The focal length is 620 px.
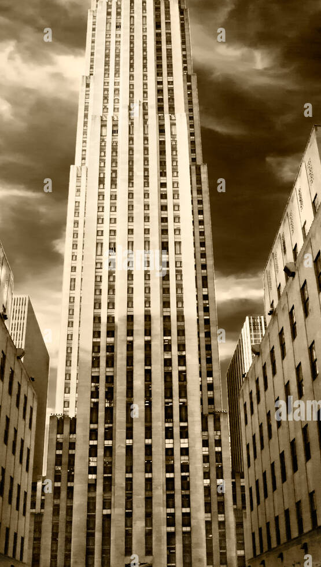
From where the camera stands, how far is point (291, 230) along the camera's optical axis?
4621 cm

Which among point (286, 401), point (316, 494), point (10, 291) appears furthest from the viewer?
point (10, 291)

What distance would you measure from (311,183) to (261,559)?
2852 cm

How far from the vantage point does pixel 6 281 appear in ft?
173

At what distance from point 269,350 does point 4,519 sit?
2383 centimetres

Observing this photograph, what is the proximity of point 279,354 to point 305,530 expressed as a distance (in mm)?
12777

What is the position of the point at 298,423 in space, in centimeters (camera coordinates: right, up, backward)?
(859, -869, -3907)

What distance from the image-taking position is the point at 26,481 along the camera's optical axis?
55.2 meters

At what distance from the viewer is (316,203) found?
39.8m

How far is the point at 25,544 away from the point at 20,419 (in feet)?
37.0

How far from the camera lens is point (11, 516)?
159 feet

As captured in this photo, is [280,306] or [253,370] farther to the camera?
[253,370]

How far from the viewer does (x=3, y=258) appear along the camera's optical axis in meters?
51.2

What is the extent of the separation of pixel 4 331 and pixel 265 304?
23159 mm

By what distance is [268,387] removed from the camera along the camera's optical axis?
1936 inches

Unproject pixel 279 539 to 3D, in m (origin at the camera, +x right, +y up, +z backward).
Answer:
(8.18, -17.68, -43.27)

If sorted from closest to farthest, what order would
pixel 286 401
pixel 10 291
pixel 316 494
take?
pixel 316 494
pixel 286 401
pixel 10 291

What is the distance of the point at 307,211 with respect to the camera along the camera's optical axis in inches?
1635

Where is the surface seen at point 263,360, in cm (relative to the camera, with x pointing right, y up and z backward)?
(841, -632, -5131)

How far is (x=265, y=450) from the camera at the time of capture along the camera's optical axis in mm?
49030

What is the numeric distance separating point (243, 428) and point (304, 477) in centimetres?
2130

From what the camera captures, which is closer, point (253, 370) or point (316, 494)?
point (316, 494)

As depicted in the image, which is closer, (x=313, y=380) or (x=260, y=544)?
(x=313, y=380)
